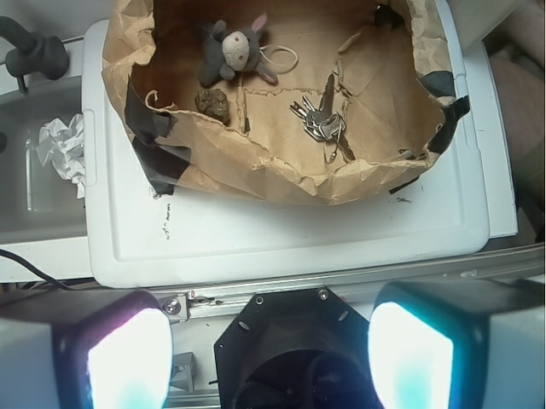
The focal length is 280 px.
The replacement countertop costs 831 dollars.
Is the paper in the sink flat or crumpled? It is crumpled.
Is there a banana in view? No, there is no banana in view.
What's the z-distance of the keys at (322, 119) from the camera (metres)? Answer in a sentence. That's 0.286 metres.
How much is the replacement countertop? 831 dollars
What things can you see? Plush toy, keys, brown paper bag, black tape, white lid, sink, faucet, crumpled paper, gripper
